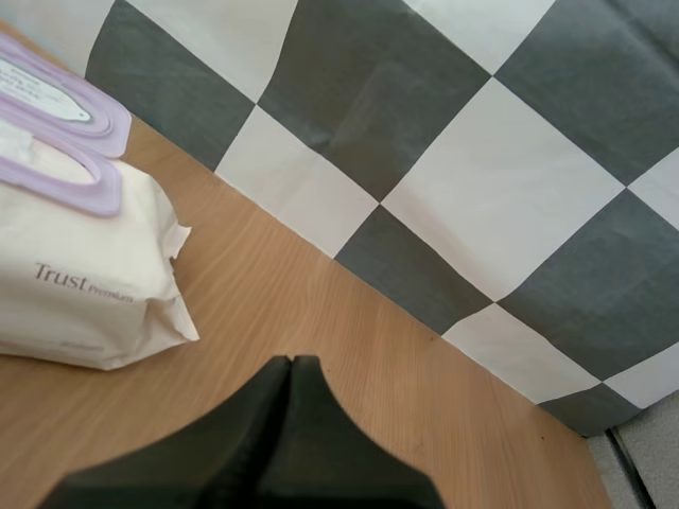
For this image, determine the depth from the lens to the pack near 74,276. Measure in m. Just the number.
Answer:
0.177
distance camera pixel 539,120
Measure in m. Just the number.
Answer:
0.327
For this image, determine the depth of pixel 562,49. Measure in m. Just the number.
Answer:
0.298
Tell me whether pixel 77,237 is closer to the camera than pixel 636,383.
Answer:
yes
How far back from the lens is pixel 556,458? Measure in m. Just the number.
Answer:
0.440
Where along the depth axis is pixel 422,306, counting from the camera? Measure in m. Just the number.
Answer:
0.459
